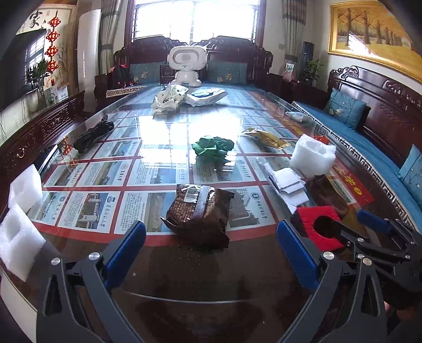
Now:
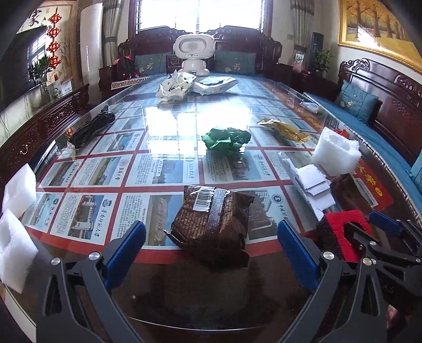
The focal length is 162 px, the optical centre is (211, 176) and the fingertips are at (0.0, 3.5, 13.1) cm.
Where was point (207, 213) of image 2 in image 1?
[195, 203]
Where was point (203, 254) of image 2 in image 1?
[192, 236]
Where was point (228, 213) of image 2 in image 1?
[211, 203]
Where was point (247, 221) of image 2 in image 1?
[228, 213]
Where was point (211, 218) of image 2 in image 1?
[197, 206]
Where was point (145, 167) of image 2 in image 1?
[144, 170]
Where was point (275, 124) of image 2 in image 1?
[258, 133]
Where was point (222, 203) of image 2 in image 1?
[206, 196]
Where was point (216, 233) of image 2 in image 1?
[201, 218]
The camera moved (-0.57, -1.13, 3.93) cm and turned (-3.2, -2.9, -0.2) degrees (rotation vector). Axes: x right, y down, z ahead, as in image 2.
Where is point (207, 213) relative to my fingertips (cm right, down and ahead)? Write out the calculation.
Match in image 1: (195, 203)
Lens distortion: small
Without the rotation = (195, 203) rotated by (3.2, 2.9, 0.2) degrees = (203, 194)
Parallax in y = 194 - 213 = -19 px
Pixels from centre = 194 - 176 = 18 px
Depth = (focal length · move down - pixels from centre · move ahead) / parallax = (162 · (-1.13) - 18 · 3.93) / (-19) = (-183.06 - 70.74) / (-19) = -253.8 / (-19) = 13.4 cm
Right of the camera = (x - centre x) · depth / focal length = (207 - 211) · 13.4 / 162 = -0.3 cm
Down from the camera = (y - centre y) · depth / focal length = (213 - 176) · 13.4 / 162 = 3.1 cm
Offset = (right, down, depth) - fingertips = (-0.3, 3.1, 13.4) - (0.0, 3.5, 13.1) = (-0.3, -0.4, 0.3) cm
Between the fingers? yes
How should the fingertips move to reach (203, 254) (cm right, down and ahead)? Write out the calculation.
Match in image 1: (192, 236)
Lens distortion: too large to triangulate
Estimated depth ≈ 12.0 cm
Right of the camera ≈ -0.7 cm
Down from the camera ≈ 6.3 cm
Offset = (right, down, depth) - fingertips = (-0.7, 6.3, 12.0) - (0.0, 3.5, 13.1) = (-0.7, 2.8, -1.1) cm
Between the fingers? no
